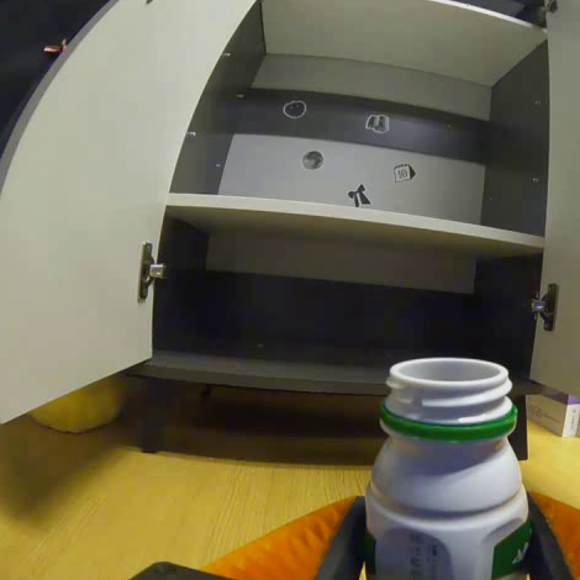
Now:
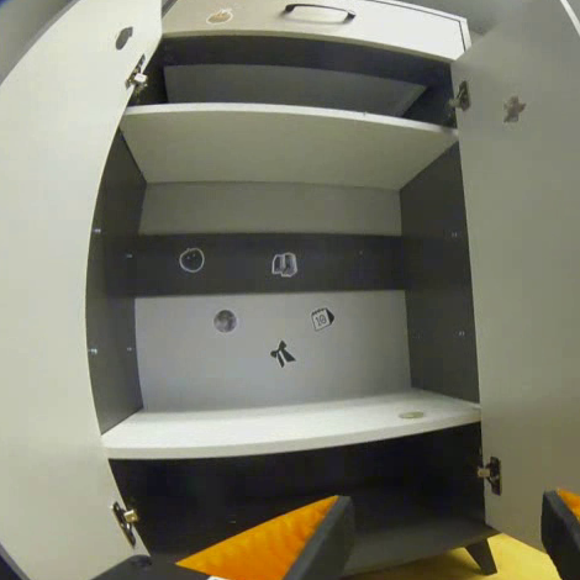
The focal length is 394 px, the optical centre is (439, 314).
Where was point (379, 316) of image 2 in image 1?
[457, 181]
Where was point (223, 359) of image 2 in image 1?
[303, 191]
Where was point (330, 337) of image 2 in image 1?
[407, 189]
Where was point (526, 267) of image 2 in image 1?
out of view
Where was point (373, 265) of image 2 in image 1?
[459, 139]
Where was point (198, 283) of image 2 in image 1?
[295, 128]
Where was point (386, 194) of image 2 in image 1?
[480, 88]
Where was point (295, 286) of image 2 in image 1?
[384, 143]
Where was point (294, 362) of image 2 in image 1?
[368, 209]
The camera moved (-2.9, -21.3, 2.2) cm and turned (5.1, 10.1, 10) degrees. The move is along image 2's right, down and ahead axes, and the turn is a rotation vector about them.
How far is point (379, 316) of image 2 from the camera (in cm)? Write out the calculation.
Match in image 1: (457, 181)
Lens distortion: too large to triangulate
Estimated depth ≈ 71.9 cm
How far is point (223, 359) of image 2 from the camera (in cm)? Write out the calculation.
Match in image 1: (303, 191)
Lens distortion: too large to triangulate
Estimated depth ≈ 58.5 cm
